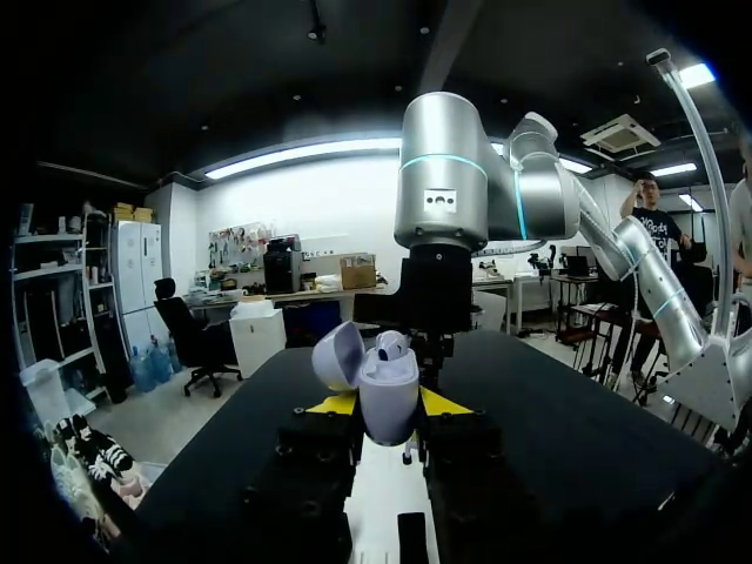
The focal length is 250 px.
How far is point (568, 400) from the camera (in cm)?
30.7
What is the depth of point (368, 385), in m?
0.092
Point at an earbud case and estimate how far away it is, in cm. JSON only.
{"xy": [388, 401], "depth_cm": 9.1}
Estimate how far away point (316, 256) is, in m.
2.893
